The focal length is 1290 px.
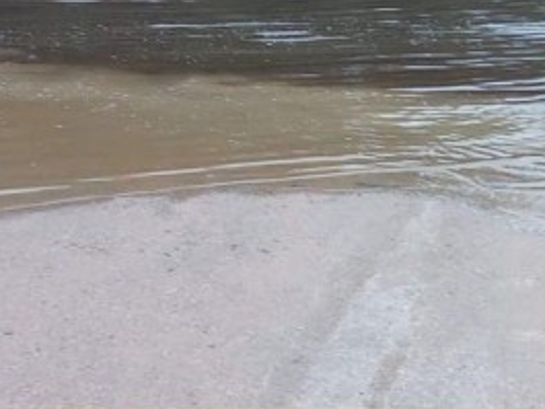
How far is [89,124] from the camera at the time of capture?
8549 mm

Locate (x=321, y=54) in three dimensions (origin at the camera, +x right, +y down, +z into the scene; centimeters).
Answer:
(45, -137, 1173)

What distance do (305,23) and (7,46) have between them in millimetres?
3207

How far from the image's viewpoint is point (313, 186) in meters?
7.23

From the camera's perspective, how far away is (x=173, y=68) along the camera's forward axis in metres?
11.0

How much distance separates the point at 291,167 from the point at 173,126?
1.26 metres

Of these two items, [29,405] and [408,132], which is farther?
[408,132]

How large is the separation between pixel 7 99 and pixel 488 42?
5179 millimetres

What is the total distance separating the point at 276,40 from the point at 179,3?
2760 millimetres

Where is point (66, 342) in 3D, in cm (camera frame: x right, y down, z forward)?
(-78, 52, 492)

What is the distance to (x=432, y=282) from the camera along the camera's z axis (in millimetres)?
5714

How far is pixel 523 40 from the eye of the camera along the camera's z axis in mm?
12525

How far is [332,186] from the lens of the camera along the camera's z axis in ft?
23.8

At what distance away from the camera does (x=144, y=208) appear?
670cm

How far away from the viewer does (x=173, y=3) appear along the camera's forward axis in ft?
48.8

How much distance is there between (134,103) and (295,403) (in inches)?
200

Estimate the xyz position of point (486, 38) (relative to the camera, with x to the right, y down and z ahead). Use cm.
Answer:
(211, -164, 1266)

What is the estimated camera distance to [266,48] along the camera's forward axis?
12.0 metres

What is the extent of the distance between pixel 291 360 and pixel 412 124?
428 centimetres
